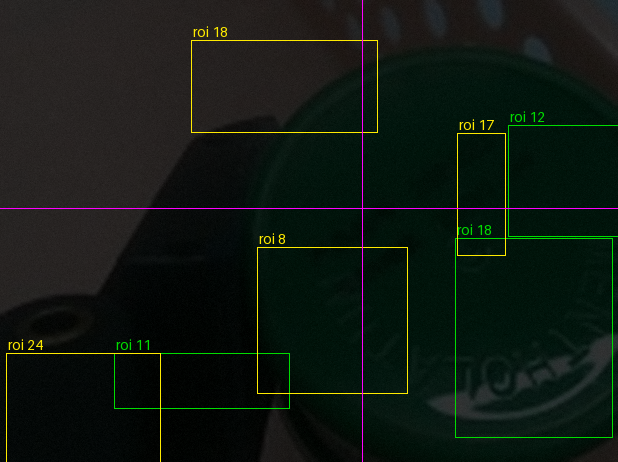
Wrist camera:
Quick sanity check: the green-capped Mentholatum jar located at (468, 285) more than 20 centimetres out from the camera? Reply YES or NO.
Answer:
NO
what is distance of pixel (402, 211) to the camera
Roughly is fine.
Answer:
approx. 7 centimetres
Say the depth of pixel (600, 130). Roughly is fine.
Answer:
approx. 7 centimetres
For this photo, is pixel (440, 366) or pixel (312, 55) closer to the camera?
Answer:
pixel (440, 366)
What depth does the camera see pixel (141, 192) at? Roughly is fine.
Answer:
approx. 22 centimetres
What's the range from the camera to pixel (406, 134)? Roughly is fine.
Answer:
approx. 7 centimetres
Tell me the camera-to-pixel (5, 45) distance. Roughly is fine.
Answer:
approx. 24 centimetres
